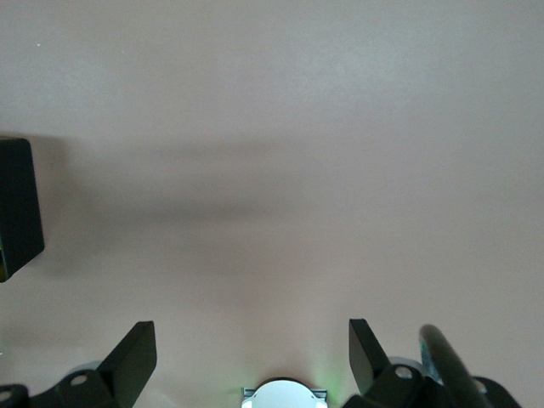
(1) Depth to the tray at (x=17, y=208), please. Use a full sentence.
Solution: The depth of the tray at (x=17, y=208) is 55.7cm.
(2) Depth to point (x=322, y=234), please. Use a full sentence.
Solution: The depth of point (x=322, y=234) is 60.5cm.
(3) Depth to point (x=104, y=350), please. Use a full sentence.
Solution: The depth of point (x=104, y=350) is 71.9cm.
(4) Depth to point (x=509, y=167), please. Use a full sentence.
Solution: The depth of point (x=509, y=167) is 54.7cm.
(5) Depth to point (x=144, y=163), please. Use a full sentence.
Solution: The depth of point (x=144, y=163) is 58.5cm.
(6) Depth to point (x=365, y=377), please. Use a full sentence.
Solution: The depth of point (x=365, y=377) is 12.2cm.
